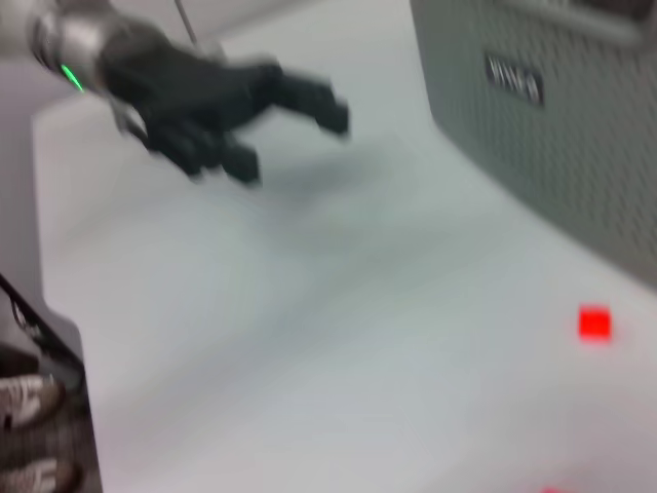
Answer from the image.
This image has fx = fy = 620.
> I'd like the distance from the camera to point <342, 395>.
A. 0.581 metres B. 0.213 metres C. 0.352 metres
C
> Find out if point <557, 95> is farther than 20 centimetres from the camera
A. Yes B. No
A
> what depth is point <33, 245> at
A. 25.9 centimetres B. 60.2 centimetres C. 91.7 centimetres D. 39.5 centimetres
C
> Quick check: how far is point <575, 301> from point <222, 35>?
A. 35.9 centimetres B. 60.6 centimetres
B
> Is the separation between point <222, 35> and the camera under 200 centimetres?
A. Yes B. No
A
